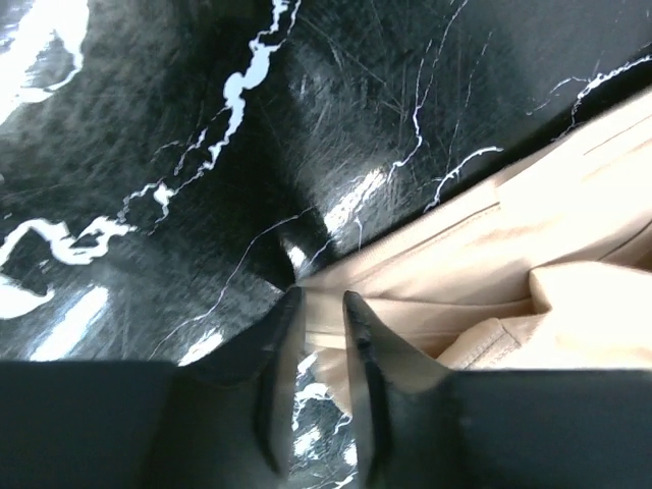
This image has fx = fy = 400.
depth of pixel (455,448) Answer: About 5.0 centimeters.
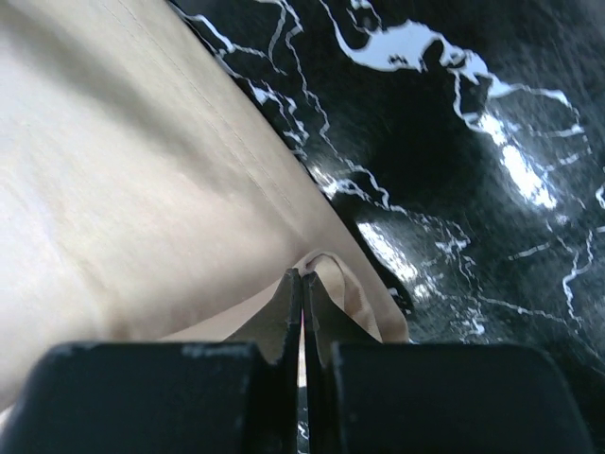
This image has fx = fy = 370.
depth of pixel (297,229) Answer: About 17.5 centimeters.
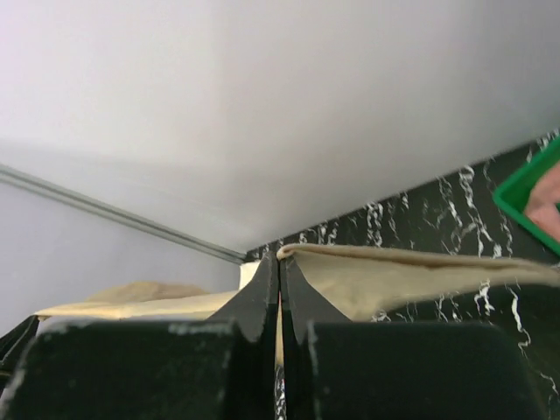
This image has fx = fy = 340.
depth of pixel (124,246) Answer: About 94.0 centimeters.
